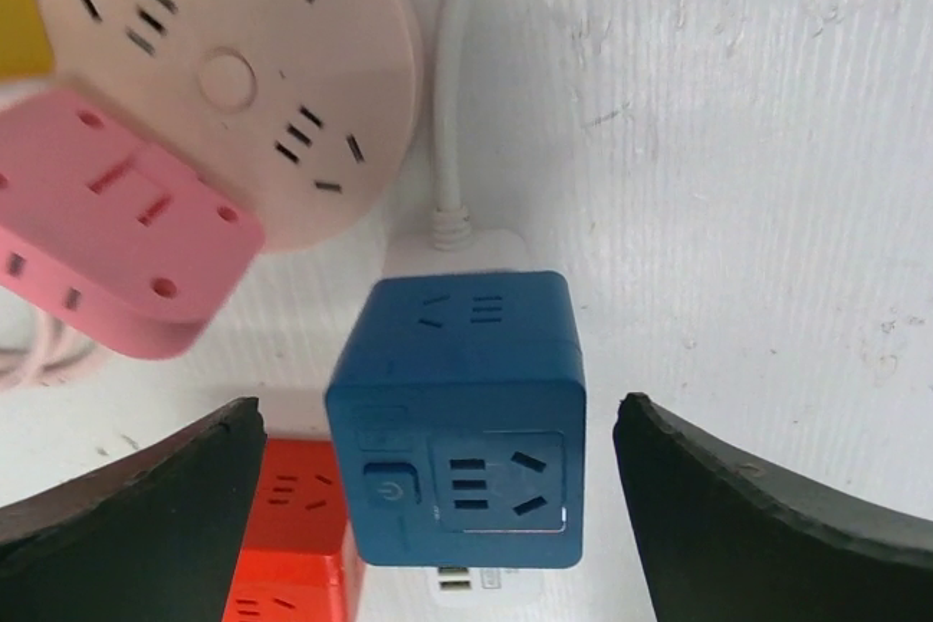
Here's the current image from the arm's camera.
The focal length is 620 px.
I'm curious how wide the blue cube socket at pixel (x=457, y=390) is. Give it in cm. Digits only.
5.6
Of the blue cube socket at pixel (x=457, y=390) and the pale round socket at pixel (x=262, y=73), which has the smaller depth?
blue cube socket
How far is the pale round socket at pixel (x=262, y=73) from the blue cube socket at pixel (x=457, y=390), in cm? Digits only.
9.8
